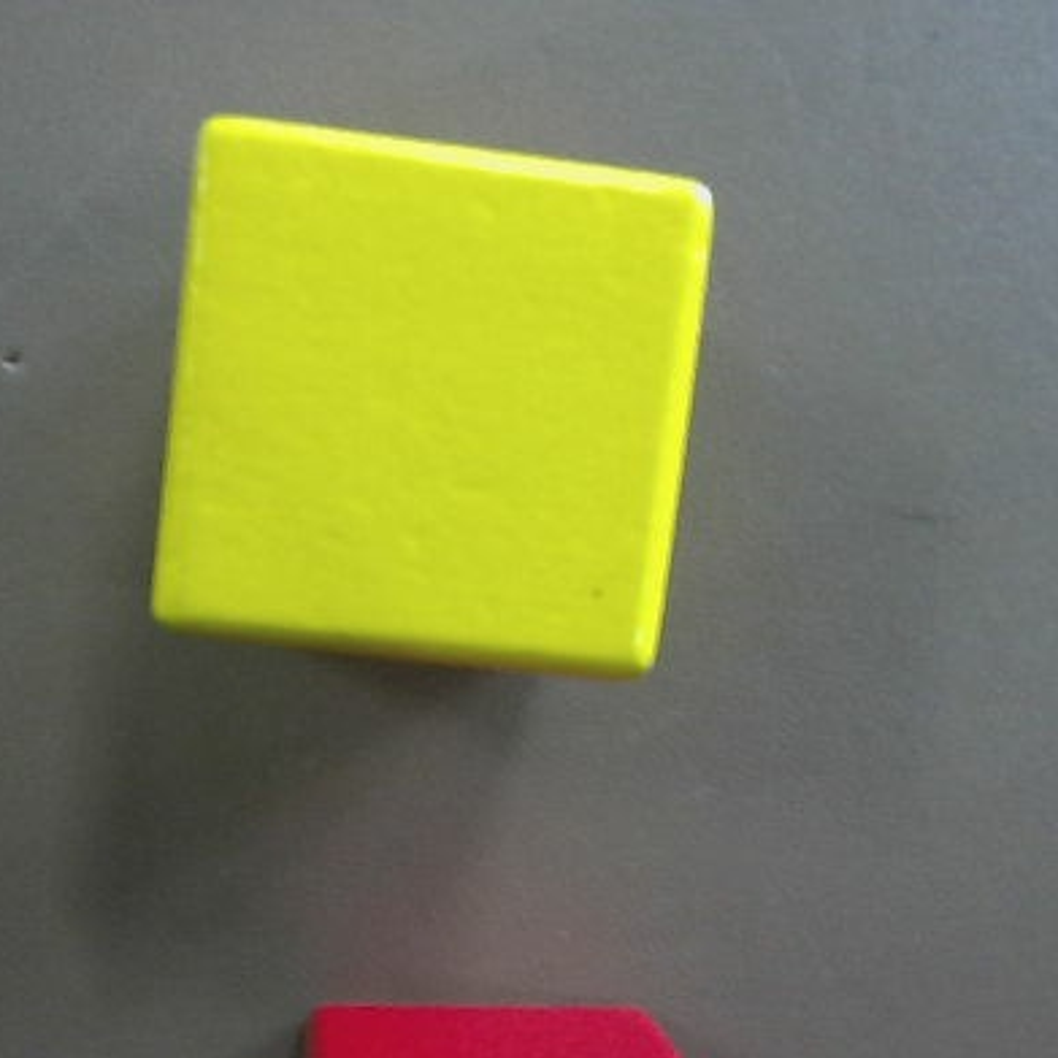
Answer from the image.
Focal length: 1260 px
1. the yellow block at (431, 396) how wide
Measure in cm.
4.9
